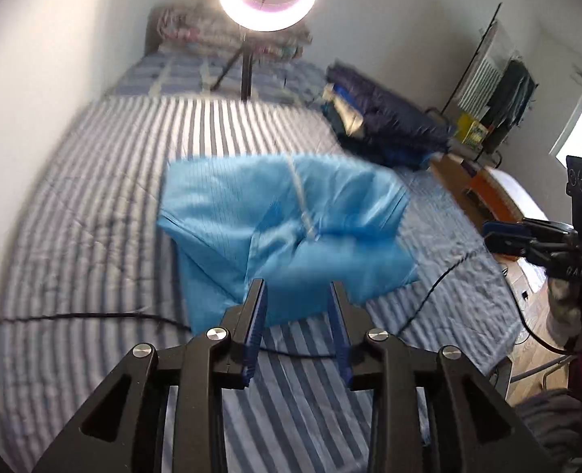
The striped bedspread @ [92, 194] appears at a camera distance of 26.9cm.
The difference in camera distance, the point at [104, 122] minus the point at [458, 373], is 31.7cm.
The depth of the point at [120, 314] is 20.3cm.
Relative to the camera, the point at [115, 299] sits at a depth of 20.9cm.
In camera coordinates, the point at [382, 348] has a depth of 7.1cm.
